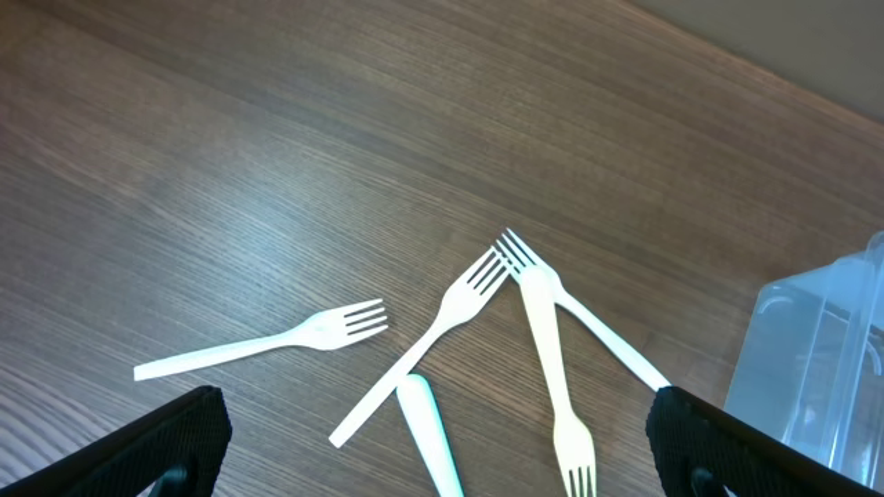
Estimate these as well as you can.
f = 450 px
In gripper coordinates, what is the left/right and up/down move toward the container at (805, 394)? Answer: Right: 0.215 m; down: 0.119 m
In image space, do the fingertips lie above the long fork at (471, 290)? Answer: No
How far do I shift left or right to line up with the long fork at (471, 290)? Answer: Right: 0.021 m
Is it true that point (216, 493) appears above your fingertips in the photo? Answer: No
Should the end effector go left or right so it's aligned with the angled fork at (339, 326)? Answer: Left
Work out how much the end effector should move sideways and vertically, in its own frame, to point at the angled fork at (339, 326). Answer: Left: 0.071 m; down: 0.112 m
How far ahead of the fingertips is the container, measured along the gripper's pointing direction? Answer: 0.127 m
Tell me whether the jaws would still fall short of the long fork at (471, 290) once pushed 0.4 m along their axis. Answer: No
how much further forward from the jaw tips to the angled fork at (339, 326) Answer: 0.184 m
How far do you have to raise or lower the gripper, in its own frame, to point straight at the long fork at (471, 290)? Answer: Down: 0.098 m
